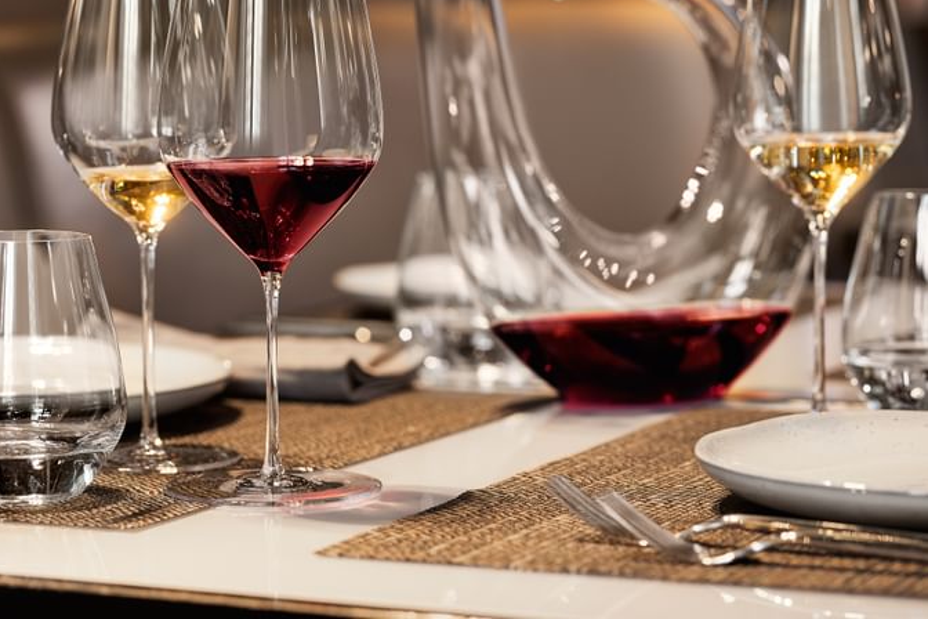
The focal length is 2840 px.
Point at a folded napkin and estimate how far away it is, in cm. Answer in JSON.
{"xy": [301, 358], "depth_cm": 151.7}
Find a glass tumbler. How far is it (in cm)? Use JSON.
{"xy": [22, 369], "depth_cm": 113.0}
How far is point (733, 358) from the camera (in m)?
1.465
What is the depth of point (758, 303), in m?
1.506
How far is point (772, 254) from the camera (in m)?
1.517
